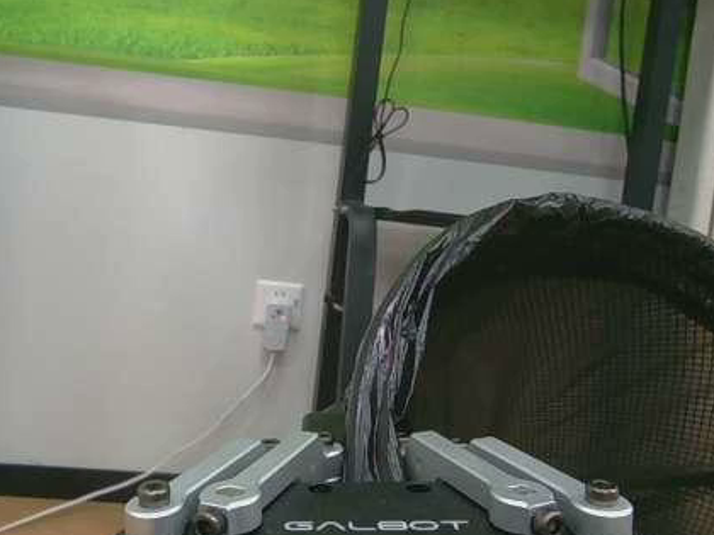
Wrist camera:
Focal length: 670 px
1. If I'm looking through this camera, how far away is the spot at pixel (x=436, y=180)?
Approx. 125.2 centimeters.
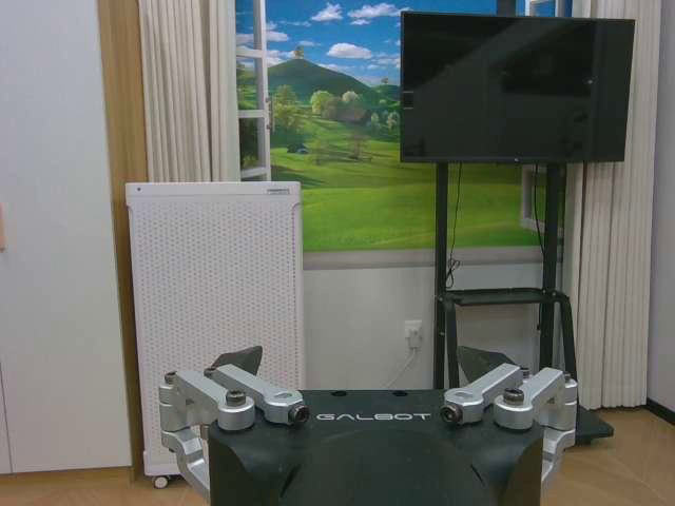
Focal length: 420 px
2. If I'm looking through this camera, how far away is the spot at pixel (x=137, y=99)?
Approx. 159.3 centimeters.
